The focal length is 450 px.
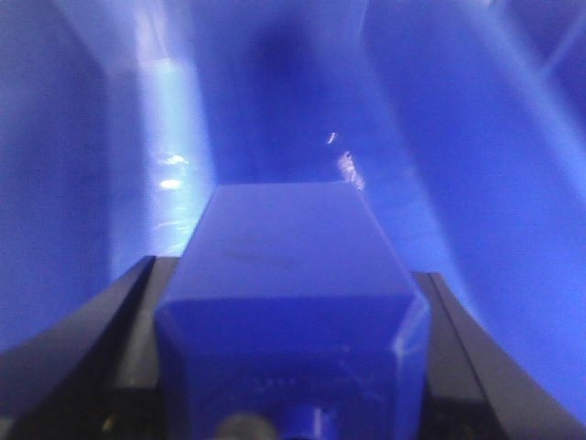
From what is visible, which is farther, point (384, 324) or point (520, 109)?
point (520, 109)

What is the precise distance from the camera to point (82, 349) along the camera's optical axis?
0.07m

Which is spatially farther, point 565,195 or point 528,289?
point 528,289

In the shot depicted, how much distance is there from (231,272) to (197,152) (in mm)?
355

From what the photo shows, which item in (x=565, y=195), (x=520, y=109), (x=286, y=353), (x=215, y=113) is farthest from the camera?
(x=215, y=113)

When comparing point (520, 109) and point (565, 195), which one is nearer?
point (565, 195)

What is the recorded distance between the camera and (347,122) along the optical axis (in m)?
0.44

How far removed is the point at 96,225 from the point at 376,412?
36.3cm

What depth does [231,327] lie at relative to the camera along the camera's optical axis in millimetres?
69

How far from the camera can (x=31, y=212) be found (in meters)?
0.31

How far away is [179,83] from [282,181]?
151 mm

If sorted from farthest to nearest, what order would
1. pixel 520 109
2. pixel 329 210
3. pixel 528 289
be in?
pixel 528 289, pixel 520 109, pixel 329 210

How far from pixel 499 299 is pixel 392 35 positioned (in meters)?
0.25

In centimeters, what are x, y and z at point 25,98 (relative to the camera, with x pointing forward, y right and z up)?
(33.3, -18.8, 7.4)

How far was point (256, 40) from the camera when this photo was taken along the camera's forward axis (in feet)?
1.53

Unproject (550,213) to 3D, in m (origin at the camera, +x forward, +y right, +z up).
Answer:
(0.261, 0.154, -0.008)

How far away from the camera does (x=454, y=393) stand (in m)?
0.07

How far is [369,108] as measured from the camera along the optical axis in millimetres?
447

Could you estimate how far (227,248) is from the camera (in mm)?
87

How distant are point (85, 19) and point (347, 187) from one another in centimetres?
38.6

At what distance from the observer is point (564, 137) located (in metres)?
0.24

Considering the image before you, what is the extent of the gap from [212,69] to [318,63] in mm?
109

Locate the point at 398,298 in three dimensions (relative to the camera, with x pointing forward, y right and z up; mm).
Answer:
(71, 18, -15)
